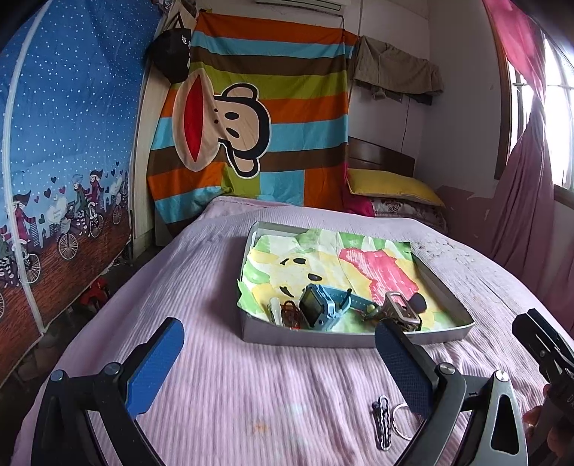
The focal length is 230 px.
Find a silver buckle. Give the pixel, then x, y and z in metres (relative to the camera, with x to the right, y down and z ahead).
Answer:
(401, 312), at (0.146, 0.096, 0.252)

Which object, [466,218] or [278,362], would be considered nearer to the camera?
[278,362]

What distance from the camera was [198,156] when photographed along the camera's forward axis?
118.8 centimetres

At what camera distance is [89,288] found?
666mm

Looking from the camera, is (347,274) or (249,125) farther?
(249,125)

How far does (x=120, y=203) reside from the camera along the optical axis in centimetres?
85.9

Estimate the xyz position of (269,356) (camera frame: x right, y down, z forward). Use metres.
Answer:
(-0.016, 0.117, 0.197)

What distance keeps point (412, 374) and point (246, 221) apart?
0.48 meters

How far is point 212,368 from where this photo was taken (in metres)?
0.16

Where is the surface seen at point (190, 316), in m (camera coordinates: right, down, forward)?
(-0.096, 0.081, 0.203)

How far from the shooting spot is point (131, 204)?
1.07 m

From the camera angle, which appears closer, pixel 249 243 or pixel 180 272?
pixel 180 272

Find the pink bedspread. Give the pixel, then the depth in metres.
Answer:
[216,278], 0.275 metres

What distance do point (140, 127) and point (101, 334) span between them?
1.13 metres

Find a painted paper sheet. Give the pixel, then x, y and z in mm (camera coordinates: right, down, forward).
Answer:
[381, 263], at (185, 57, 422)

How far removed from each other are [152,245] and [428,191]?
186.4cm

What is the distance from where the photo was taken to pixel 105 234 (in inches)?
29.68

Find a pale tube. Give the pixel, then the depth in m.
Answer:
(275,310), 0.246 m

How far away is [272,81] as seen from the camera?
1.40 m

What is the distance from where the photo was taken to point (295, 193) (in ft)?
4.84

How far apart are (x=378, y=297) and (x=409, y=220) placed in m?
0.43
